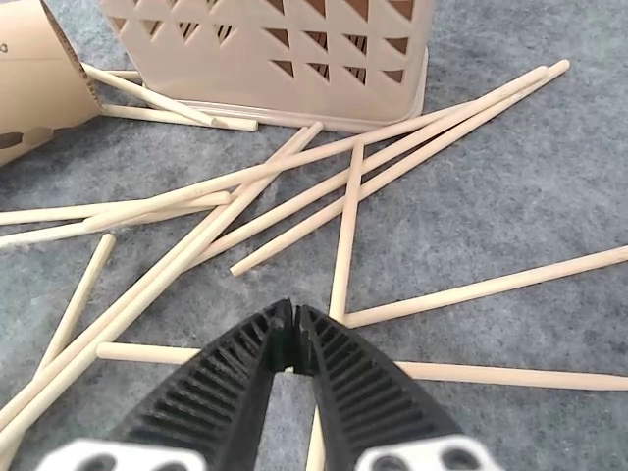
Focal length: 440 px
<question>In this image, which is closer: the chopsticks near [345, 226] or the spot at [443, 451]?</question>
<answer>the spot at [443, 451]</answer>
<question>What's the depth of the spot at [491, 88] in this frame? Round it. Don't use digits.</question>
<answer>twenty-three centimetres</answer>
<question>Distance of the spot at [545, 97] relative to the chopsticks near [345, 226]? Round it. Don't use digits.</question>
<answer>thirteen centimetres</answer>
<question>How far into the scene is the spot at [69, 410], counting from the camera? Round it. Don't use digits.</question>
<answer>seventeen centimetres</answer>
